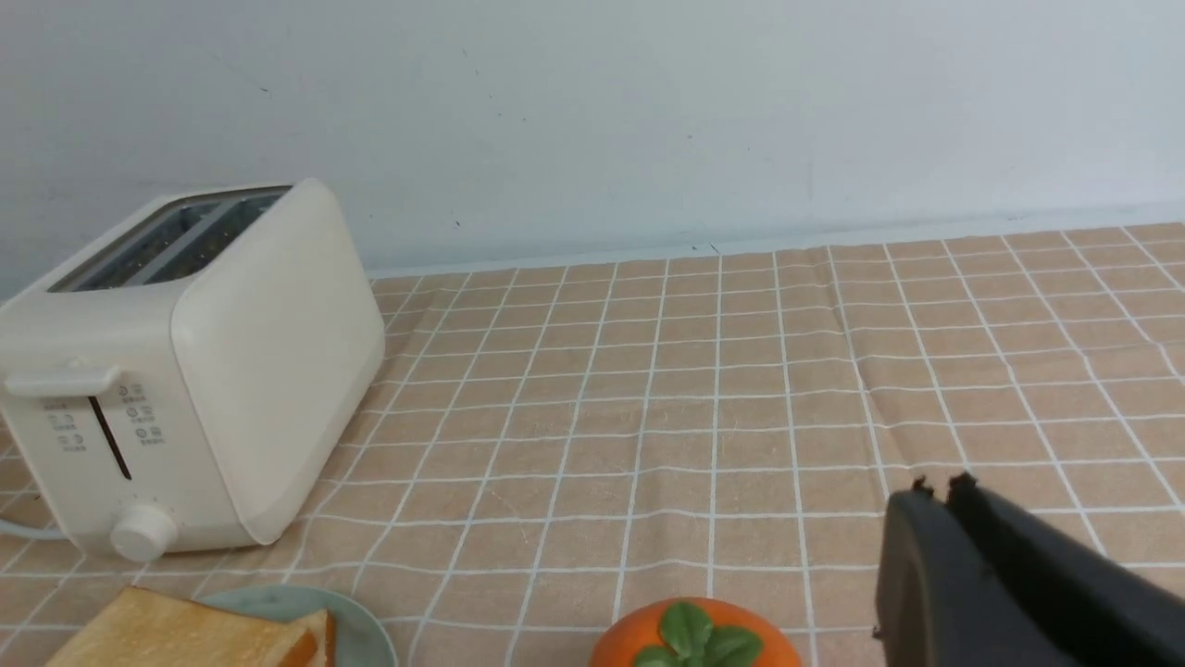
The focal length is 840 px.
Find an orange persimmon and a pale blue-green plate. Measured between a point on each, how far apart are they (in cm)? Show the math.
Orange persimmon: at (660, 635), depth ~ 32.9 cm
Pale blue-green plate: at (278, 603), depth ~ 43.8 cm
Offset in the image plane ~ 19.3 cm
Depth offset = 43.8 - 32.9 = 10.9 cm
Total distance = sqrt(offset in the image plane**2 + depth offset**2) = sqrt(19.3**2 + 10.9**2) = 22.2 cm
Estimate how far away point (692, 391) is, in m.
0.58
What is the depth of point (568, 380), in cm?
61.3
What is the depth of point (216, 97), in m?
0.78
